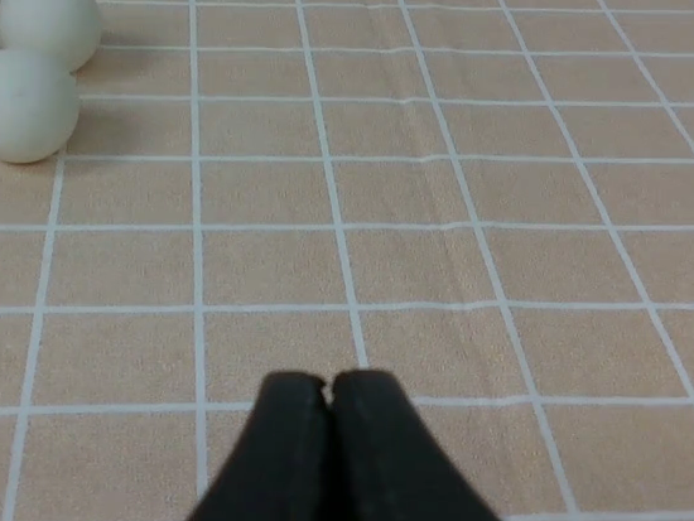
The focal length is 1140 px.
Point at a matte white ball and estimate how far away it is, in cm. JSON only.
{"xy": [17, 99], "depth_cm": 38.0}
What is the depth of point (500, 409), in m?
0.326
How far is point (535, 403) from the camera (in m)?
0.329
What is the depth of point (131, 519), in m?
0.288
